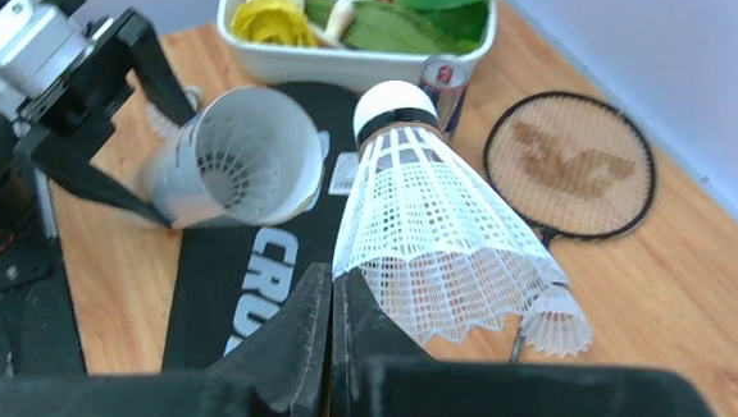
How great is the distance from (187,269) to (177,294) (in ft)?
0.10

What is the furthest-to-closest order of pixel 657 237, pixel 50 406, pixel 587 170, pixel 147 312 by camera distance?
pixel 587 170, pixel 657 237, pixel 147 312, pixel 50 406

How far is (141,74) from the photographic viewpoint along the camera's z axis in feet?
1.16

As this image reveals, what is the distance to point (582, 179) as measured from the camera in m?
0.67

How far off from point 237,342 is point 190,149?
317mm

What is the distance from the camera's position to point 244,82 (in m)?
0.74

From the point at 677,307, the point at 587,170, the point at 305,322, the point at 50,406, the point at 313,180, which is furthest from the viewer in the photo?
the point at 587,170

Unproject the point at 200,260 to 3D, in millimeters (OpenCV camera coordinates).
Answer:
(-180, 55, 575)

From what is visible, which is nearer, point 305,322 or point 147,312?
point 305,322

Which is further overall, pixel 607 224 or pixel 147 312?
pixel 607 224

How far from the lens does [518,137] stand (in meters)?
0.70

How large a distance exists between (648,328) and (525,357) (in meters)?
0.13

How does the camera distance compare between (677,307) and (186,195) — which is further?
(677,307)

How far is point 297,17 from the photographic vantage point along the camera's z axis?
67.3 cm

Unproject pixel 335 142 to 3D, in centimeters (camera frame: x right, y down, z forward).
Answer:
(-4.2, -8.0, 66.8)

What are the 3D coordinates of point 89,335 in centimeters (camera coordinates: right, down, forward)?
(-27.6, 12.6, 52.2)

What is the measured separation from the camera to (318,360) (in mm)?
84

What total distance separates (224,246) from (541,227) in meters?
0.35

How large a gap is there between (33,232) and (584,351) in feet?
1.92

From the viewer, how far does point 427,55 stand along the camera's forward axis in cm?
68.5

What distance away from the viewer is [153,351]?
1.698ft

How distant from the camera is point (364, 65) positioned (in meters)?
0.68

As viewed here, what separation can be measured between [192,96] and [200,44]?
0.12 meters
